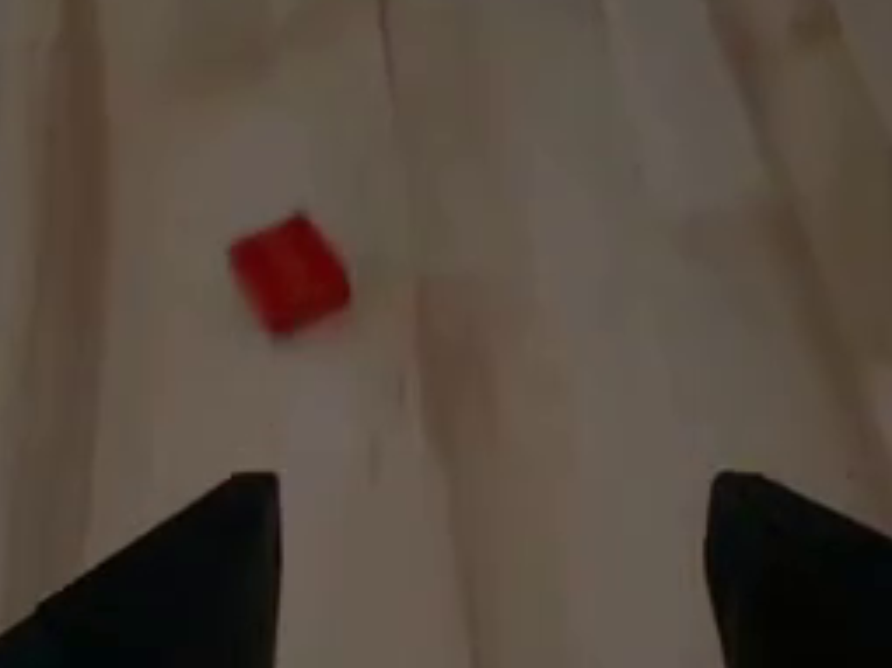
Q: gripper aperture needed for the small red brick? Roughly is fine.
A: 3 cm
